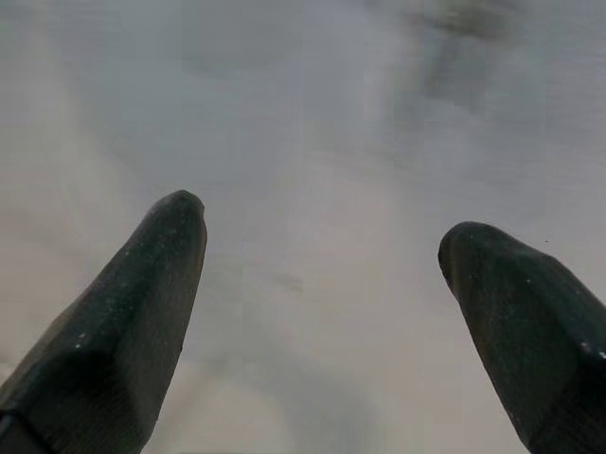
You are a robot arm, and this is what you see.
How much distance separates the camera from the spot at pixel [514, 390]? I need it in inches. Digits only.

2.8

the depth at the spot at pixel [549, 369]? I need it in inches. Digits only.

2.5

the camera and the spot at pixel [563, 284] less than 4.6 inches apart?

Yes

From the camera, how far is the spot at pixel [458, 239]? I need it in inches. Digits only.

3.7

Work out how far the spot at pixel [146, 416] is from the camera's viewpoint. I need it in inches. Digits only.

2.7

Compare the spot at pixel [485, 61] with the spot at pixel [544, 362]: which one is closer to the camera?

spot at pixel [544, 362]

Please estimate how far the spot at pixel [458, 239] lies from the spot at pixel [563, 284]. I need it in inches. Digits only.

1.1

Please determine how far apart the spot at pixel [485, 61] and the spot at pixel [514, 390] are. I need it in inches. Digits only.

4.3

